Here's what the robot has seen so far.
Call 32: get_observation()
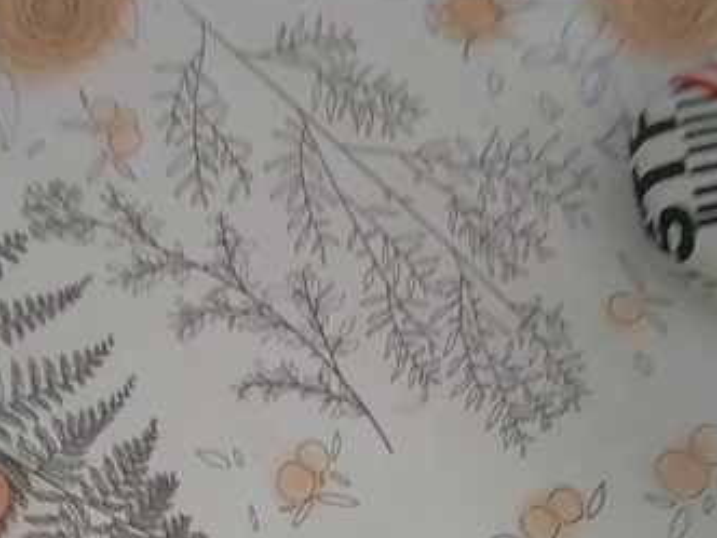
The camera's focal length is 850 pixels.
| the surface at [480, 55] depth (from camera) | 24 cm. |
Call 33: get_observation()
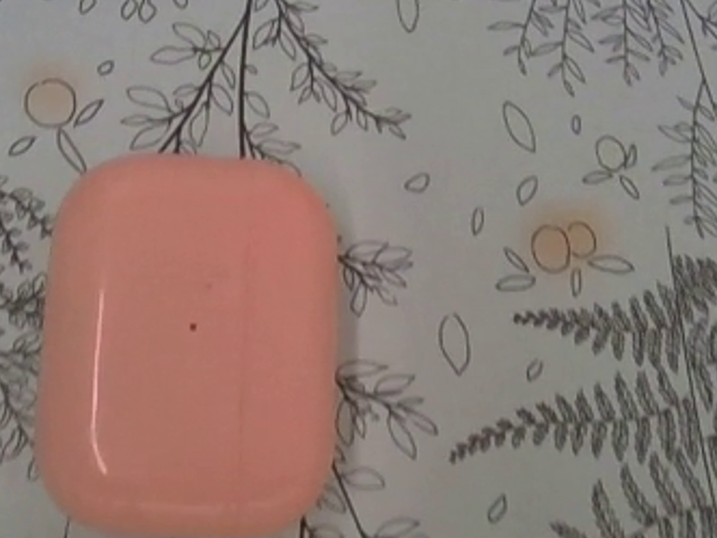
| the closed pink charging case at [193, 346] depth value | 12 cm. |
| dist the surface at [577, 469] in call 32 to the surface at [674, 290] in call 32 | 5 cm. |
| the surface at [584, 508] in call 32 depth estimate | 21 cm. |
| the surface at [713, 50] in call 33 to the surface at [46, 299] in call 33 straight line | 14 cm. |
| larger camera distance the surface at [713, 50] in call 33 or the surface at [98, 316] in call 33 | The surface at [713, 50] in call 33. |
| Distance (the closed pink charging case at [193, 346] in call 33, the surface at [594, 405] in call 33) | 8 cm. |
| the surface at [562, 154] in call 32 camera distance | 23 cm. |
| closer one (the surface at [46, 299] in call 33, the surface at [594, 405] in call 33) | The surface at [46, 299] in call 33. |
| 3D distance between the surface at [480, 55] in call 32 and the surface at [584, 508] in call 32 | 12 cm. |
